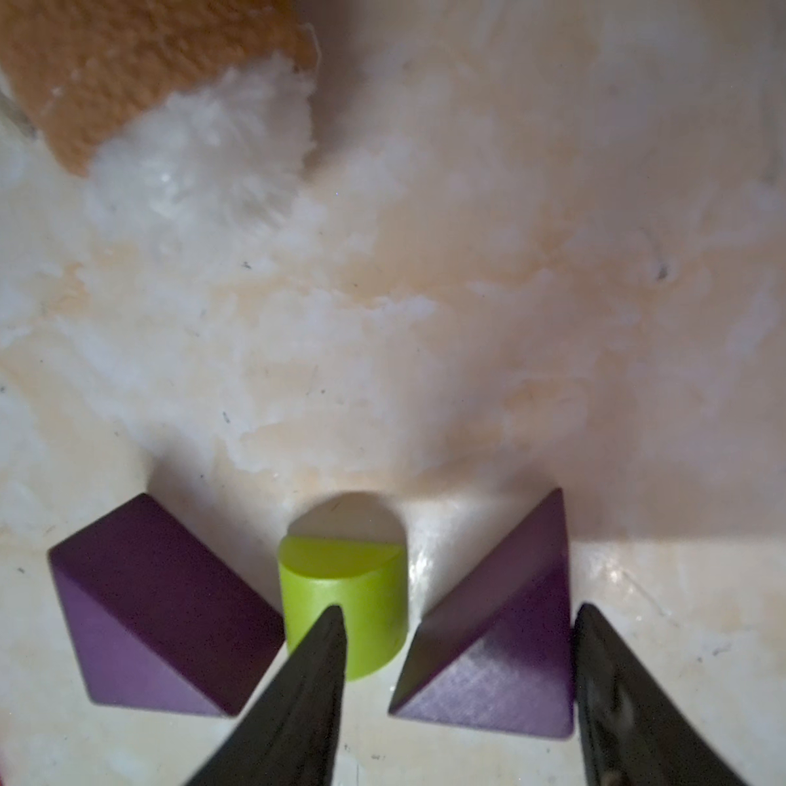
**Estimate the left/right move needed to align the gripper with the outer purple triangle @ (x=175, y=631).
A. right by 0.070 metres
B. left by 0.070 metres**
B

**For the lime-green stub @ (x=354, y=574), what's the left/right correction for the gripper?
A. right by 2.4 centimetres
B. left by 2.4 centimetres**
B

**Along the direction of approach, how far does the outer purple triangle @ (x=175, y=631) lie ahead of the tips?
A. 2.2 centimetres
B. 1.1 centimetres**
B

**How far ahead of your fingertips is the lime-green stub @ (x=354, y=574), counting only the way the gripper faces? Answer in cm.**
1.6 centimetres.

